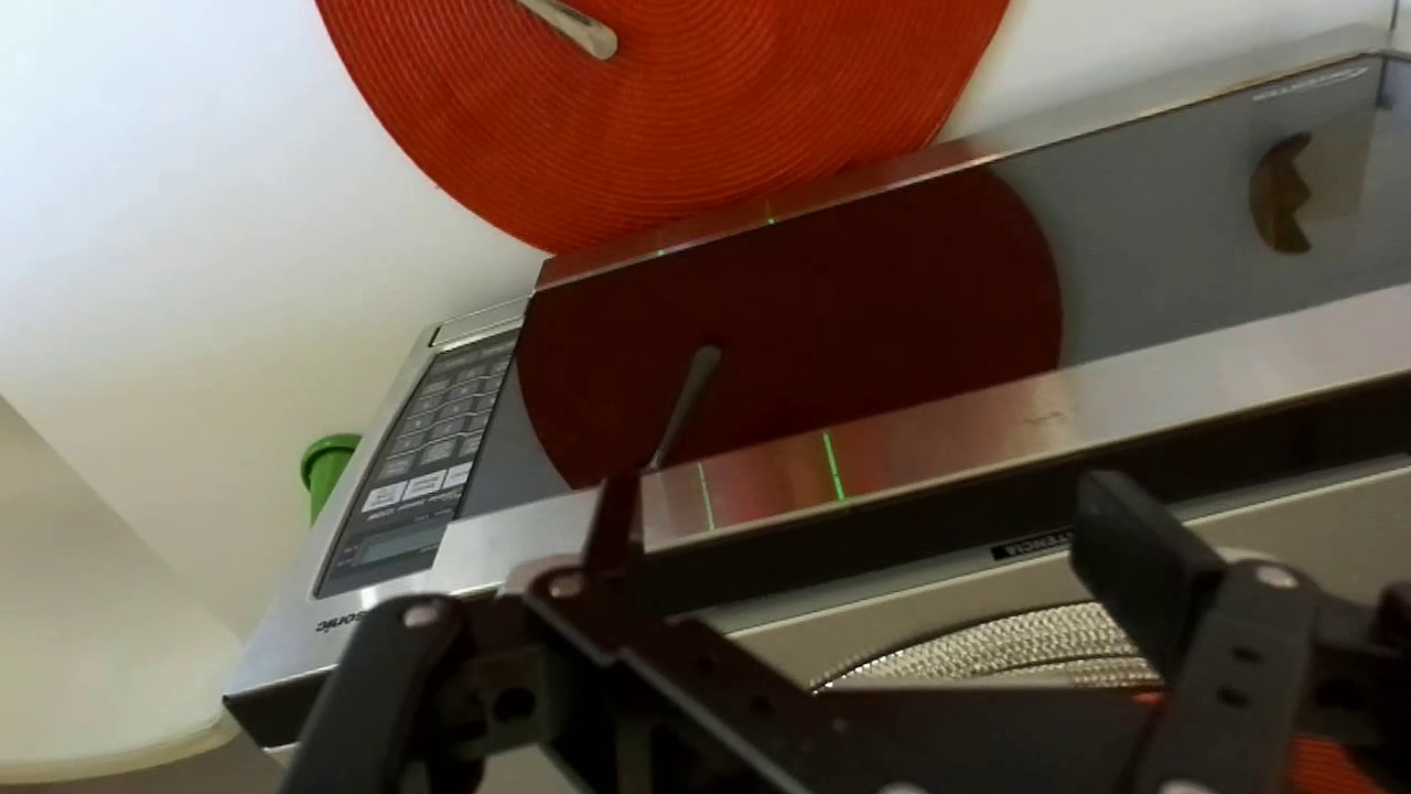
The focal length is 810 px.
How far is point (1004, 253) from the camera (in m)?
0.343
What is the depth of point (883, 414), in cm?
27.5
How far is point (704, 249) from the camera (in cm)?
44.3
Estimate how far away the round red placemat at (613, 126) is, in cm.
47.2
